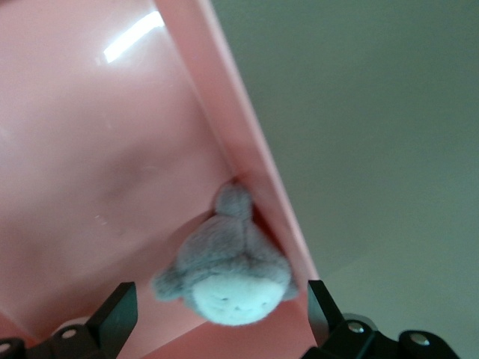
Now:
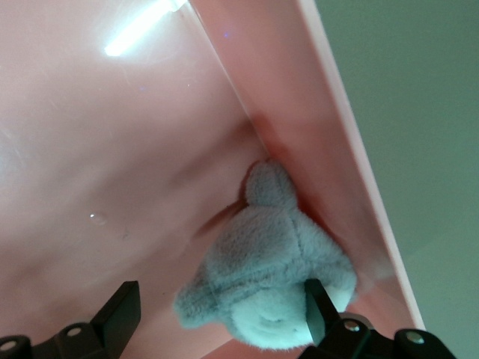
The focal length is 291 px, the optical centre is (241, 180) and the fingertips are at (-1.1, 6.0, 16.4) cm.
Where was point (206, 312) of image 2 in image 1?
[174, 289]
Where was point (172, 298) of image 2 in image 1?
[150, 278]
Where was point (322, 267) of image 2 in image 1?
[260, 263]
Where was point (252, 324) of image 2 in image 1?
[207, 301]
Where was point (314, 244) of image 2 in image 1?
[256, 246]
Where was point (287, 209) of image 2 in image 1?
[241, 219]
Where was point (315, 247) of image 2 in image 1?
[256, 248]
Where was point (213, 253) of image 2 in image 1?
[183, 248]
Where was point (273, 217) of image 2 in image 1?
[229, 223]
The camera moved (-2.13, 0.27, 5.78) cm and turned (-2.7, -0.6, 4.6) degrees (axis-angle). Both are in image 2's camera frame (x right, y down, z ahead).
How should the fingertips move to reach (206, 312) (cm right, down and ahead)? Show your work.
In image 1: (174, 289)
Lens distortion: small
With the camera's turn undone = (174, 289) rotated by (2.7, 0.6, -4.6) degrees = (187, 278)
Shift in y = 278 - 312 = -34 px
Pixels from centre = 278 - 180 = 98 px
Depth = (focal length × move down - pixels from centre × move ahead) / shift = (291 × 0.27 - 98 × 5.78) / (-34) = (78.57 - 566.44) / (-34) = -487.87 / (-34) = 14.3 cm
Right of the camera = (x - centre x) × depth / focal length = (206 - 241) × 14.3 / 291 = -1.7 cm
Down from the camera = (y - centre y) × depth / focal length = (312 - 180) × 14.3 / 291 = 6.5 cm
Offset = (right, down, depth) - fingertips = (-1.7, 6.5, 14.3) - (-1.1, 6.0, 16.4) = (-0.6, 0.5, -2.1) cm
Between the fingers? yes
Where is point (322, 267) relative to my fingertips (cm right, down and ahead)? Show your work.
In image 1: (260, 263)
Lens distortion: small
With the camera's turn undone = (260, 263) rotated by (2.7, 0.6, -4.6) degrees = (269, 247)
Shift in x = 269 - 322 = -53 px
Pixels from centre = 269 - 241 = 28 px
Depth = (focal length × move right - pixels from centre × move ahead) / shift = (291 × (-2.13) - 28 × 5.78) / (-53) = (-619.83 - 161.84) / (-53) = -781.67 / (-53) = 14.7 cm
Right of the camera = (x - centre x) × depth / focal length = (322 - 241) × 14.7 / 291 = 4.1 cm
Down from the camera = (y - centre y) × depth / focal length = (267 - 180) × 14.7 / 291 = 4.4 cm
Offset = (right, down, depth) - fingertips = (4.1, 4.4, 14.7) - (-1.1, 6.0, 16.4) = (5.2, -1.6, -1.7) cm
Between the fingers? no
